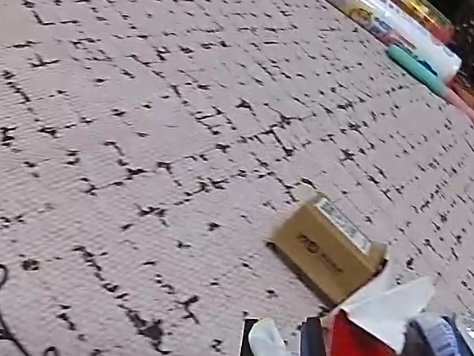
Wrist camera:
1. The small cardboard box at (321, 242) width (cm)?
That'd be about 4.7 cm.
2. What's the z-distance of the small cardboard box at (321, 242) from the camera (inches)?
I'd estimate 9.2 in.
